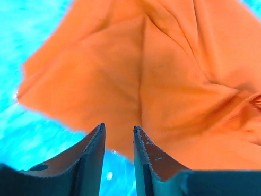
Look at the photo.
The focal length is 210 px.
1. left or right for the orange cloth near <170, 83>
Confirmed: right.
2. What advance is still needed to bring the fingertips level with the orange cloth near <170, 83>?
0.069 m in the pointing direction.
